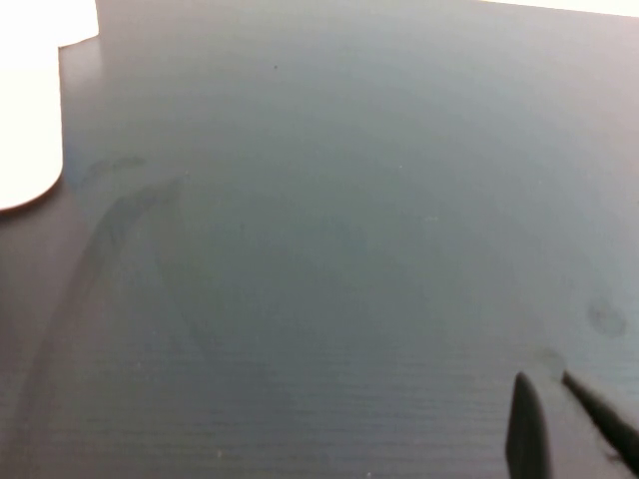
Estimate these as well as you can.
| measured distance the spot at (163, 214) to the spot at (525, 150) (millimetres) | 170 |
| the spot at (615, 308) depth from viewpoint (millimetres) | 211 |
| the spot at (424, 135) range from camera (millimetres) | 285 |
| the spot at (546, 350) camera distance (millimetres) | 194 |
